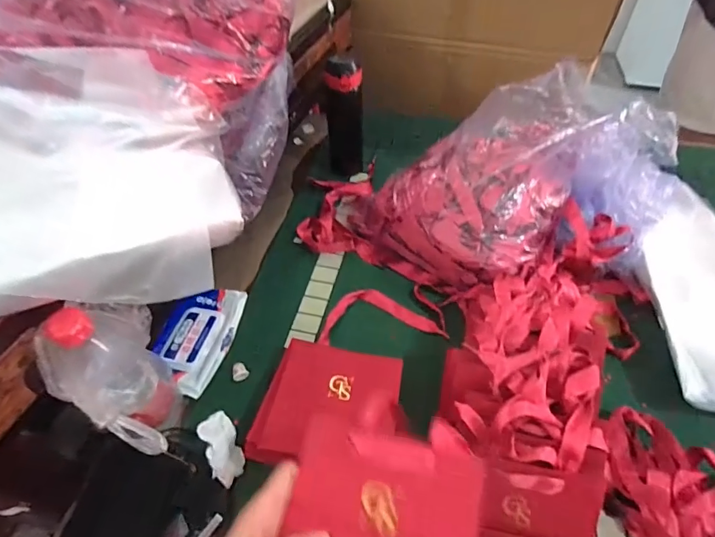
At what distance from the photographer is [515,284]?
1.734 feet

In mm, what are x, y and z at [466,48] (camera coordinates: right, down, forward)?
(218, -441, 885)

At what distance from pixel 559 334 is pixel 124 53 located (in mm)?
513

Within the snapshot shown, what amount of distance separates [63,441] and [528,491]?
49.7cm

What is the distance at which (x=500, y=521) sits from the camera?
42.3cm

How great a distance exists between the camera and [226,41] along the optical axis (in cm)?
46.6

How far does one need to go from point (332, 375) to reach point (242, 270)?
25.3cm

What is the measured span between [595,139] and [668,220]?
15.9 cm

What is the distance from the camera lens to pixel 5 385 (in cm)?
38.0

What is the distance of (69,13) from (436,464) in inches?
22.66

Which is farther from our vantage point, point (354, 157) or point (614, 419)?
point (354, 157)

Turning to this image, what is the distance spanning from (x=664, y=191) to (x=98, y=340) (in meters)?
0.728

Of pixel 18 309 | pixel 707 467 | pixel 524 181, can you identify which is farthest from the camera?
pixel 524 181

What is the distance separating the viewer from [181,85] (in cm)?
43.4

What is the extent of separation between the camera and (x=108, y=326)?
0.423 meters

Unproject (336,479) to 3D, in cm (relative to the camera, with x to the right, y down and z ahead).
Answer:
(-1.6, 16.1, 33.7)

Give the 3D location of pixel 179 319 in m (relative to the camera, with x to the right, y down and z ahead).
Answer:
(-0.252, 0.073, 0.623)

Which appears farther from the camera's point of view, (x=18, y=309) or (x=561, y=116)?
(x=561, y=116)

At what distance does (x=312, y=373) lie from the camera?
1.727 ft

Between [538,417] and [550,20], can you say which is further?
[550,20]

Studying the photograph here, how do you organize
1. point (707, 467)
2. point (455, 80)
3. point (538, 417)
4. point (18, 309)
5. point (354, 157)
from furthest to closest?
1. point (455, 80)
2. point (354, 157)
3. point (707, 467)
4. point (538, 417)
5. point (18, 309)

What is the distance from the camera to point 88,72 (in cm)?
39.2

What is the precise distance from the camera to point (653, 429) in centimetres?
49.9
